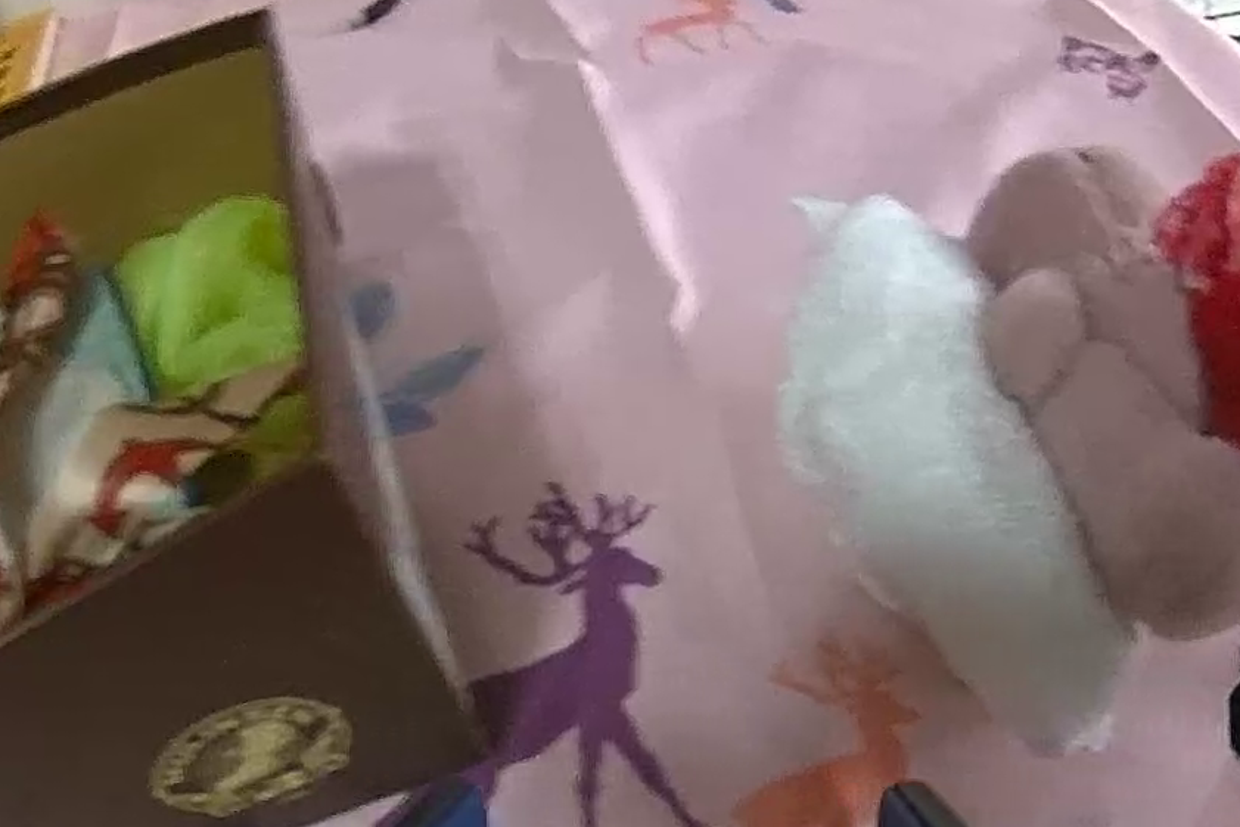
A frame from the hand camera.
Query: If the items were listed from top to bottom as they appear in the image, would the pink stuffed animal located at (1085, 325) come before the white oblong plush located at (931, 470)?
Result: Yes
Query: After a quarter turn clockwise of the image, which of the pink stuffed animal located at (1085, 325) or the white oblong plush located at (931, 470) lies closer to the right edge?
Result: The pink stuffed animal
Query: Which way must the camera pan, left or right, for the white oblong plush located at (931, 470) to arrive at the middle of the frame?
Result: Right
